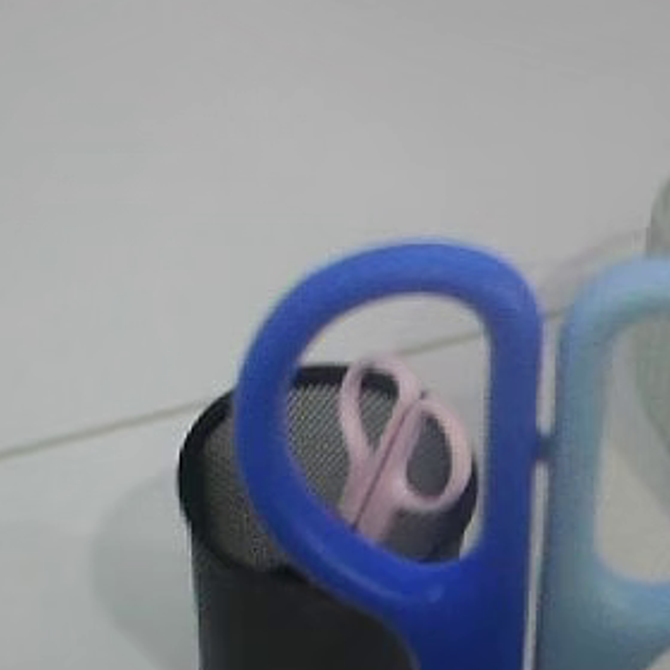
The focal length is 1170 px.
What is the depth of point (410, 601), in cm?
10.6
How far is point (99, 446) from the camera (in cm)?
45.3
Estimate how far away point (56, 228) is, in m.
0.528
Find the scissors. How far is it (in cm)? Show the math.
Pixel: (379, 489)
Edge pixels: (404, 362), (404, 513)
Apparent span = 513 - 362 = 151 px
Real span ≈ 4.6 cm
Depth = focal length × real span / apparent span = 1170 × 4.6 / 151 = 35.6 cm
